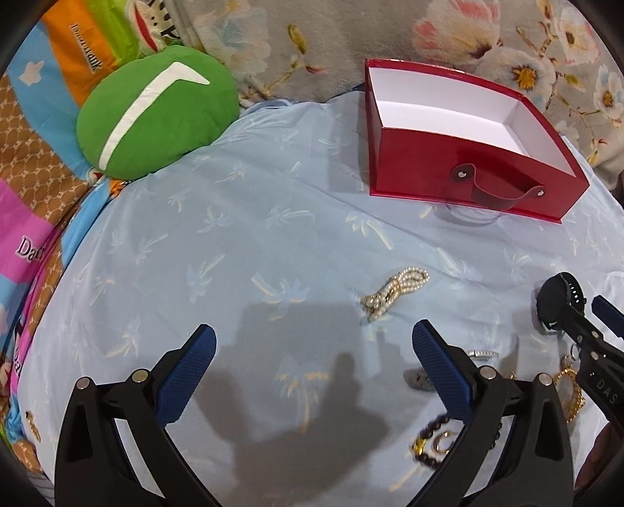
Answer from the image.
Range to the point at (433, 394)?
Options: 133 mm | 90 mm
133 mm

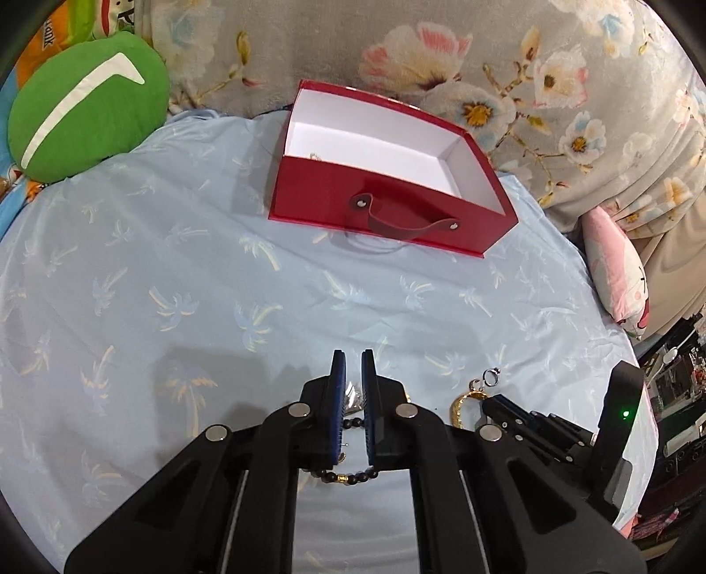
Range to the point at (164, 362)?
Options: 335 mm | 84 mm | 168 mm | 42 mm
168 mm

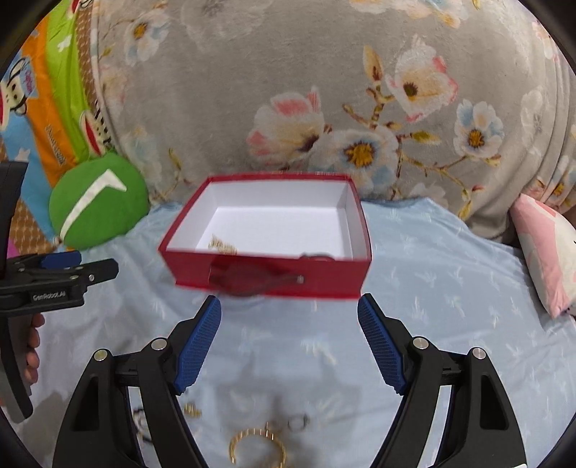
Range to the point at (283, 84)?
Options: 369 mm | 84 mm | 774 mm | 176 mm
369 mm

